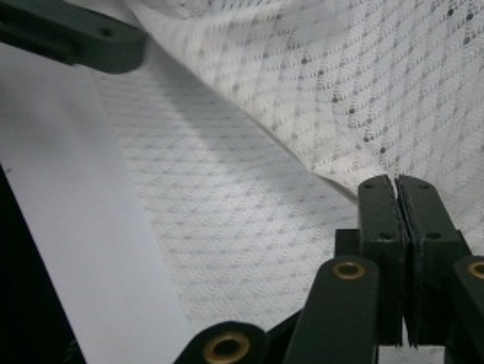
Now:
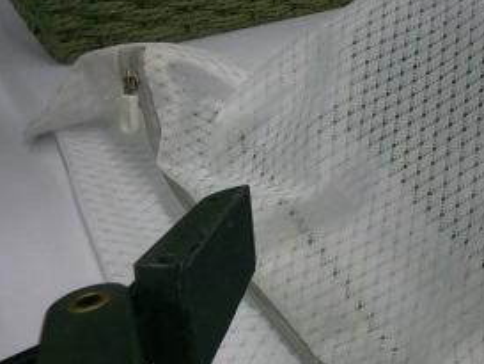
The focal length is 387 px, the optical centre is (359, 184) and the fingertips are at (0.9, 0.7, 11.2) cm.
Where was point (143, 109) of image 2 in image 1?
out of view
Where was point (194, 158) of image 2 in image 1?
[175, 2]
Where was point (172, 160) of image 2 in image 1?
[147, 3]
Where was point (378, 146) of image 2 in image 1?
out of view
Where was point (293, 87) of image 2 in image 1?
out of view
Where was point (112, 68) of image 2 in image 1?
out of view
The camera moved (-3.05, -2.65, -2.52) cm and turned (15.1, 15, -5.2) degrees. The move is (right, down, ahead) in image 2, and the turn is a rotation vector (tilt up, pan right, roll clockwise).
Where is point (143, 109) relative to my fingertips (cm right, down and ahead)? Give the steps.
Match in image 1: out of view, so can't triangulate
Estimated depth ≈ 17.8 cm
Right of the camera = (x - centre x) * depth / focal length = (143 - 359) * 17.8 / 387 = -9.9 cm
Down from the camera = (y - centre y) * depth / focal length = (109 - 184) * 17.8 / 387 = -3.4 cm
Offset = (right, down, depth) - fingertips = (-9.9, -3.4, 17.8) - (0.9, 0.7, 11.2) = (-10.8, -4.1, 6.6) cm
Between the fingers? no
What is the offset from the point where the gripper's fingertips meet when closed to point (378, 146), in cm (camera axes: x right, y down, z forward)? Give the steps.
Match in image 1: out of view, so can't triangulate
Estimated depth ≈ 17.4 cm
Right of the camera = (x - centre x) * depth / focal length = (378 - 359) * 17.4 / 387 = 0.9 cm
Down from the camera = (y - centre y) * depth / focal length = (146 - 184) * 17.4 / 387 = -1.7 cm
Offset = (right, down, depth) - fingertips = (0.9, -1.7, 17.4) - (0.9, 0.7, 11.2) = (0.0, -2.4, 6.2) cm
Between the fingers? no
